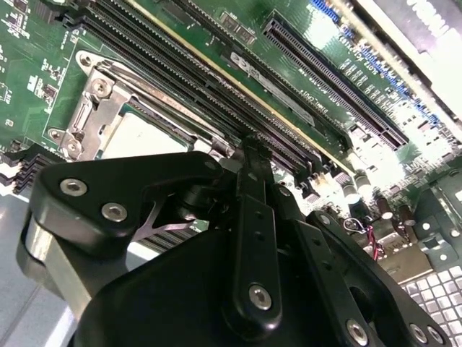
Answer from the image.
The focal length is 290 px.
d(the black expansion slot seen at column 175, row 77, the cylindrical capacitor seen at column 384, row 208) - 14.1 centimeters
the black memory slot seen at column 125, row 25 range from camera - 12.4 centimeters
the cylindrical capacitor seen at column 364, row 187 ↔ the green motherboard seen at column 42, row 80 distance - 18.5 centimeters
